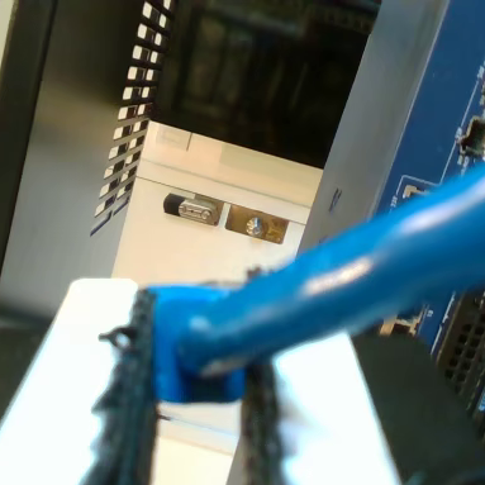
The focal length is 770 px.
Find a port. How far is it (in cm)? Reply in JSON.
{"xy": [478, 139], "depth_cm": 31.7}
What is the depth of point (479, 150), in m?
0.318
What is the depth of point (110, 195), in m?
0.591
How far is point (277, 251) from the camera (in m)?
2.795
